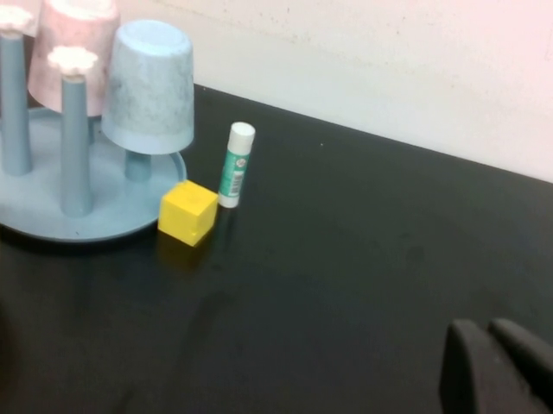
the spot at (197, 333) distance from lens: 33.0 cm
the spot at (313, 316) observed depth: 36.1 cm
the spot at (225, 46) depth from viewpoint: 54.7 cm
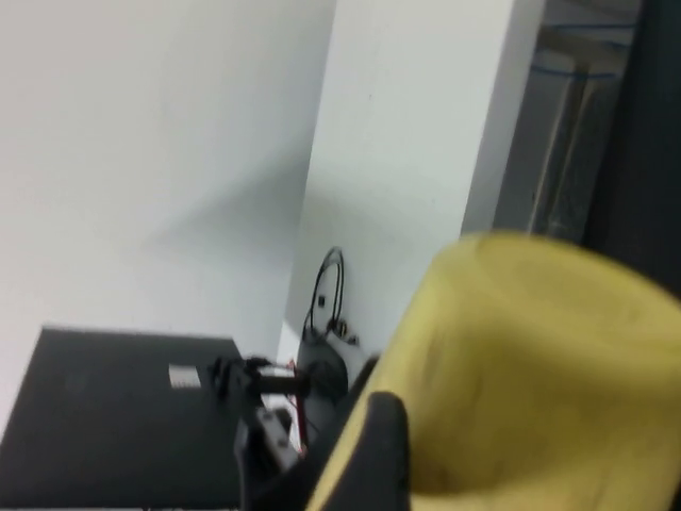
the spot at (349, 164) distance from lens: 94.0 cm
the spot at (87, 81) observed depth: 116.5 cm
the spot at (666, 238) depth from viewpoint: 47.3 cm
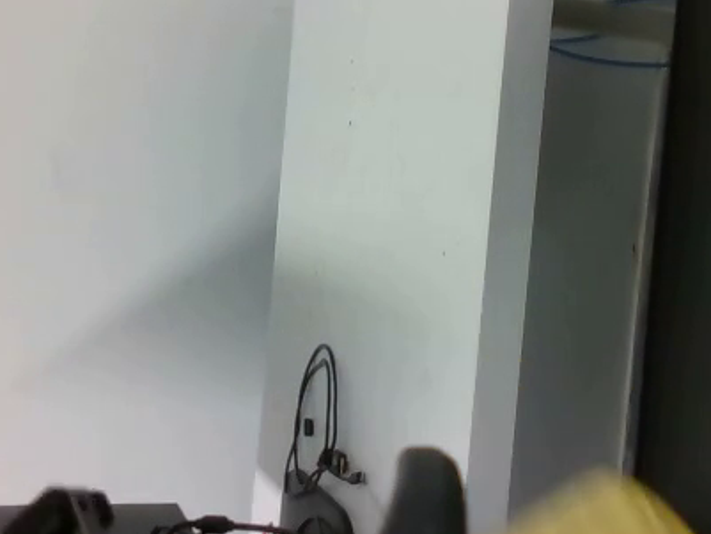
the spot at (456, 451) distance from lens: 75.1 cm
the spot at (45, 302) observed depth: 136.5 cm
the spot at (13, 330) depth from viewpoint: 135.7 cm
